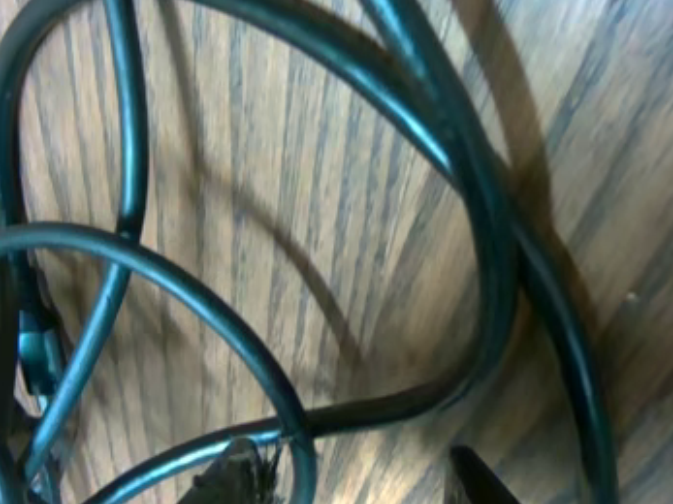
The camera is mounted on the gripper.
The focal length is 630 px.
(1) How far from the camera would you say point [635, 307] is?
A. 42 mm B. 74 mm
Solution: B. 74 mm
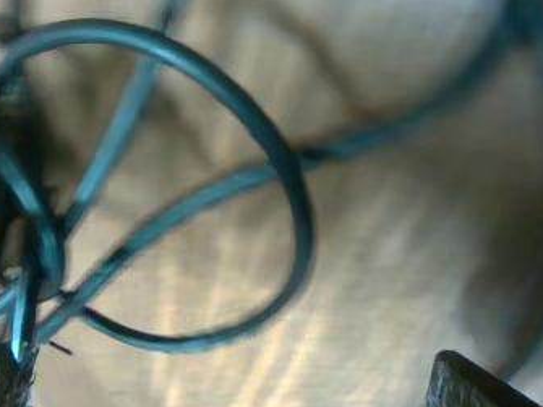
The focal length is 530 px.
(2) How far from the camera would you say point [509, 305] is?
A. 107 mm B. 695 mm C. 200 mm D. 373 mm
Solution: A. 107 mm
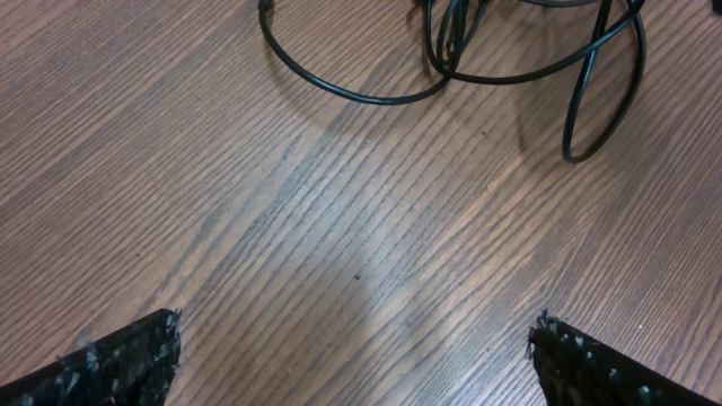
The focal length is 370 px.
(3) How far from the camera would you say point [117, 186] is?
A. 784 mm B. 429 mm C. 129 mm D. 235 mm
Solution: D. 235 mm
